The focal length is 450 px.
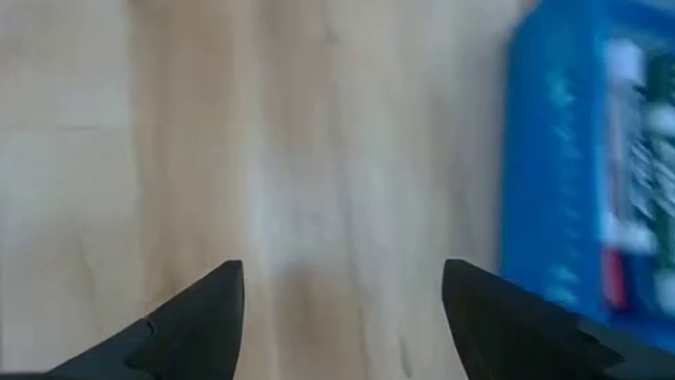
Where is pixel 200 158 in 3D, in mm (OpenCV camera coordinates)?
(-49, -11, 158)

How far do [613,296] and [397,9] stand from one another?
0.487ft

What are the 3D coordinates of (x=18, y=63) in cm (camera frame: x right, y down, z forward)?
(-10.7, -4.3, 14.3)

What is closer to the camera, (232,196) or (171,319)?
(171,319)

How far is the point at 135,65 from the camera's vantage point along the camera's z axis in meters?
0.155

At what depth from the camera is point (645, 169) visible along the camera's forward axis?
205 millimetres

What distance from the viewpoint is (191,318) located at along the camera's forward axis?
7.2 centimetres

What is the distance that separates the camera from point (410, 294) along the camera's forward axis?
0.179m

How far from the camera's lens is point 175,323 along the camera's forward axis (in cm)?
7.1

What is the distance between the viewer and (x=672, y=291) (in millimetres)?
198

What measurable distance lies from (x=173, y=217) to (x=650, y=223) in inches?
7.68

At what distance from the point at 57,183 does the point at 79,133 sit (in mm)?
18

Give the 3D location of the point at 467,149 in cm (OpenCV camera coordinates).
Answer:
(5.5, -1.7, 19.8)

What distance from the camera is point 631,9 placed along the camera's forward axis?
0.200 metres

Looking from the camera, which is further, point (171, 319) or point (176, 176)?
point (176, 176)

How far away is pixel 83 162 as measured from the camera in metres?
0.145

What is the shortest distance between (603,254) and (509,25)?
122mm

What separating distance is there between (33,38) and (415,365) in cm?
18.1

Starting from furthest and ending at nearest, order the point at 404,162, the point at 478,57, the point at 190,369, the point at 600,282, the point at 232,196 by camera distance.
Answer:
the point at 478,57
the point at 404,162
the point at 232,196
the point at 600,282
the point at 190,369

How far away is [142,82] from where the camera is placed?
0.155 m

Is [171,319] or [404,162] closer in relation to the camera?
[171,319]

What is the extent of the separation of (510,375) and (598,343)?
18 mm

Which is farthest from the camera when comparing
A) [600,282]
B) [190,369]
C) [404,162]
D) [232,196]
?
[404,162]
